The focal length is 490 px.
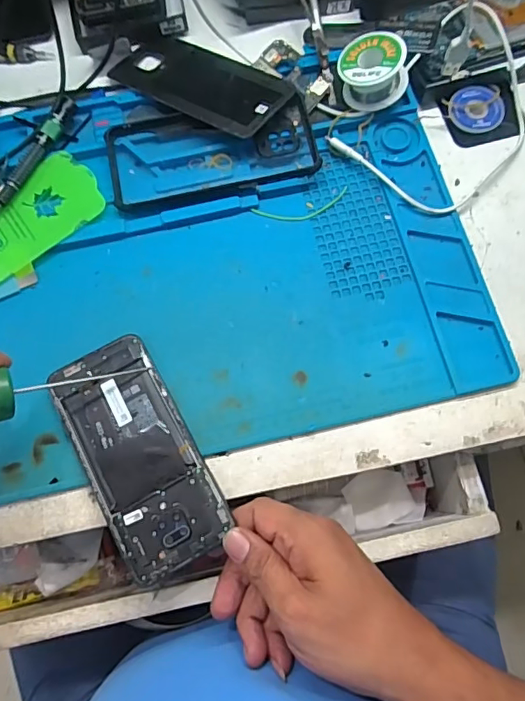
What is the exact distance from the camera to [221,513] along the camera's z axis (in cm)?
33.3

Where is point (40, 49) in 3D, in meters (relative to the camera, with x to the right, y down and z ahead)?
(-0.205, -0.277, 0.456)

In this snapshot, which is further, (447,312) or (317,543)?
(447,312)

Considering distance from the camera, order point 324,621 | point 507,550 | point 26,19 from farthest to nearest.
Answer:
point 507,550 → point 26,19 → point 324,621

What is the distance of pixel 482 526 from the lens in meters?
0.359

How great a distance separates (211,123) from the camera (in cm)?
40.2

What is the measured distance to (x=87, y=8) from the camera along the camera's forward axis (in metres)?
0.438

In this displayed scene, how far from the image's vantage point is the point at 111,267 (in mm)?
397

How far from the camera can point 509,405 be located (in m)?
0.362

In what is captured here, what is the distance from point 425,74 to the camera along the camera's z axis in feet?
1.400

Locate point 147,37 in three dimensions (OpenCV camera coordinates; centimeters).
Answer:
(-10.5, -28.6, 45.1)

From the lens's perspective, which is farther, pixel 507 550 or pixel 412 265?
pixel 507 550

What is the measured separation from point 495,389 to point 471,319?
56 mm

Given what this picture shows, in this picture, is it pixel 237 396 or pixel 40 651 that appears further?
pixel 40 651

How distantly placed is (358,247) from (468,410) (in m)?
0.151

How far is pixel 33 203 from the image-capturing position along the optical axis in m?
0.403

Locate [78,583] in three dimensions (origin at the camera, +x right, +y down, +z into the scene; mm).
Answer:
(-157, 198, 420)

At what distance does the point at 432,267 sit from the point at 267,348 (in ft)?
0.474

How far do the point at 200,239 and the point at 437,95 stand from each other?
0.244 metres

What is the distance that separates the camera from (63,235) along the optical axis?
394 mm

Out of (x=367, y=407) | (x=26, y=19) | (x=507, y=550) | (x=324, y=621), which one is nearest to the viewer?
(x=324, y=621)

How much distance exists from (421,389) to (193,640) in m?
0.242

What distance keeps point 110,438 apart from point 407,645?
0.734ft
